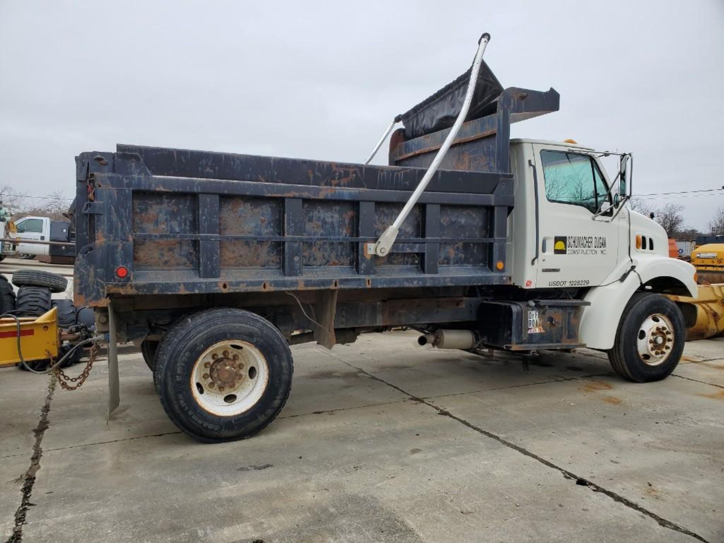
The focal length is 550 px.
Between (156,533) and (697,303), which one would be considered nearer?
(156,533)

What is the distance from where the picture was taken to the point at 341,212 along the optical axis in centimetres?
473

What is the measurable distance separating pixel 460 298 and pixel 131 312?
10.5 feet

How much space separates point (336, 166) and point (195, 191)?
1.19 metres

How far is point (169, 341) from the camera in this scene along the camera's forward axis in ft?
13.9

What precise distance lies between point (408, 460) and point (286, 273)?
173 centimetres

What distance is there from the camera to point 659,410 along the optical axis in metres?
5.41

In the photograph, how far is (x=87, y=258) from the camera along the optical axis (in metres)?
3.96

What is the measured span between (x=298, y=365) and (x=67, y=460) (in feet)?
11.4

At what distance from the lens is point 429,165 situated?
6195 mm

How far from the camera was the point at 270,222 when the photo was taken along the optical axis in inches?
176

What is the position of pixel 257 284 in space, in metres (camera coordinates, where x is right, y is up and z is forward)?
(-0.83, -0.10, 4.39)

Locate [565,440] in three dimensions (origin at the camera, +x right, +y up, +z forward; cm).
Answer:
(167, -139, 453)

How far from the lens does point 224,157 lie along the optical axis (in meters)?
4.30

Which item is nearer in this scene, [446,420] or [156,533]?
[156,533]

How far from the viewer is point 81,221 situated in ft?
14.4

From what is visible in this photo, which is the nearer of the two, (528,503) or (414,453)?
(528,503)

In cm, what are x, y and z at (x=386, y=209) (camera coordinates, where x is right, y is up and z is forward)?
(22, 56, 491)

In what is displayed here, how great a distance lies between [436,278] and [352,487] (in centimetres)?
214

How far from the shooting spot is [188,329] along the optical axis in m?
4.22

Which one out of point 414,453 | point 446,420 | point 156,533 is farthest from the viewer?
point 446,420

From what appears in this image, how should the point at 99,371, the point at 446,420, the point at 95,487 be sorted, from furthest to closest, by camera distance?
1. the point at 99,371
2. the point at 446,420
3. the point at 95,487

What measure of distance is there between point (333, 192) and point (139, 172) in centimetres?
150
